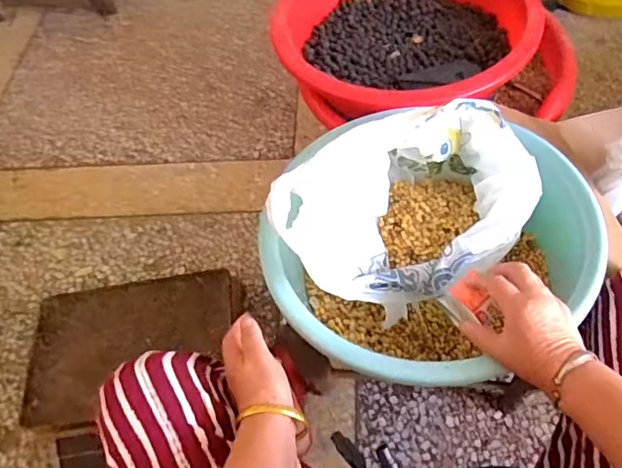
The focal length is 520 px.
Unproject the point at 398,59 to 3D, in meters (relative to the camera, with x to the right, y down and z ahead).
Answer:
(0.179, -0.348, 1.033)

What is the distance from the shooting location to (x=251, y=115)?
1384mm

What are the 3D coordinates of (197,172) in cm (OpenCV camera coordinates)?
(-26.3, -14.8, 132.0)

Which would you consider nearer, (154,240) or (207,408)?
(207,408)

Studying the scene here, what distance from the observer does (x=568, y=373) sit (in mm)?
413

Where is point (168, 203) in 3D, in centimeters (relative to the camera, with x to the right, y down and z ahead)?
(-32.1, -7.0, 128.3)

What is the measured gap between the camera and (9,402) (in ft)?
3.473

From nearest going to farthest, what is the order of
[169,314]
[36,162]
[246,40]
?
[169,314] → [36,162] → [246,40]

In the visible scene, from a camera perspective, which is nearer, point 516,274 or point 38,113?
point 516,274

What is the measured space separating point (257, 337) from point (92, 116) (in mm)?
1142

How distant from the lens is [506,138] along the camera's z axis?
0.608 m

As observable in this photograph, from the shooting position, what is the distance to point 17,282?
1.223m

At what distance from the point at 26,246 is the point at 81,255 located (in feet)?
0.423

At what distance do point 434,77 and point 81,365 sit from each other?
0.822 m

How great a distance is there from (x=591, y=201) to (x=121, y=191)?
1.049 metres

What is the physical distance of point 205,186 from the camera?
1.300m

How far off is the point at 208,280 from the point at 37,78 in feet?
3.112

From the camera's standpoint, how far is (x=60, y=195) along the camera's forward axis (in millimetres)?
1302

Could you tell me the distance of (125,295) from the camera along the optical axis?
3.225 ft

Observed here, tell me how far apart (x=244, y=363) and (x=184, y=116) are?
1.036 m

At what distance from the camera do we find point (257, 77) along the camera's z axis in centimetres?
145.3

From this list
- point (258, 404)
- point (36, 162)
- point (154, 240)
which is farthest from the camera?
point (36, 162)

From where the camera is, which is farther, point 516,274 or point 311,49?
point 311,49
